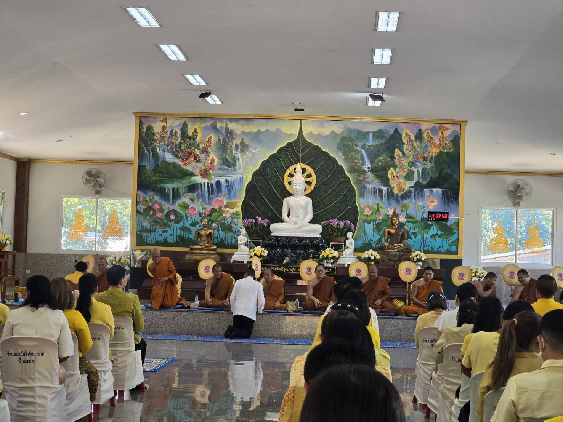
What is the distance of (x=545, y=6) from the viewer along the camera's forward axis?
675 cm

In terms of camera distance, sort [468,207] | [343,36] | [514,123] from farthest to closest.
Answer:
[468,207] > [514,123] > [343,36]

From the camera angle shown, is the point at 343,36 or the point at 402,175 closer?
the point at 343,36

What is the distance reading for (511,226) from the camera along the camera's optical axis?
1841 cm

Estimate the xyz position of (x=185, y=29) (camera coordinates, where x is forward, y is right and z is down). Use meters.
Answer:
(7.91, -1.19, -2.23)

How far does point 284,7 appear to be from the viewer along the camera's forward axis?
7.10 metres

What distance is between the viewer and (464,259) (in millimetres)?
18469

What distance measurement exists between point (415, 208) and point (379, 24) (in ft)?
18.2

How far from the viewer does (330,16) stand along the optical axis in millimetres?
7336

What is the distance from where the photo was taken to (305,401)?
40.3 inches

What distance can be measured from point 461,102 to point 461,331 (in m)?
7.50

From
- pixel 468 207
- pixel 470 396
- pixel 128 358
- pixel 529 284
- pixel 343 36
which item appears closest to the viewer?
pixel 470 396

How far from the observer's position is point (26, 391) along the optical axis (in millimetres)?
3828

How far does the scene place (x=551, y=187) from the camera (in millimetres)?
18203

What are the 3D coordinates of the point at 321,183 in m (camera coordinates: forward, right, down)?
(12.72, 0.80, -0.55)

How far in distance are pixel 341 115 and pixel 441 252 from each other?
3.27 metres

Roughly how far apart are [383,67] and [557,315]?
24.4 feet

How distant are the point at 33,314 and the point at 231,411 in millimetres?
1830

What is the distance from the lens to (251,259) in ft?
36.4

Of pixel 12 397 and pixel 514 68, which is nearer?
pixel 12 397

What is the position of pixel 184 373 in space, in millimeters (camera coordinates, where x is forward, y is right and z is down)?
(6367, -959, 1610)

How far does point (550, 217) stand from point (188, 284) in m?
11.6

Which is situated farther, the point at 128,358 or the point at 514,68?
the point at 514,68
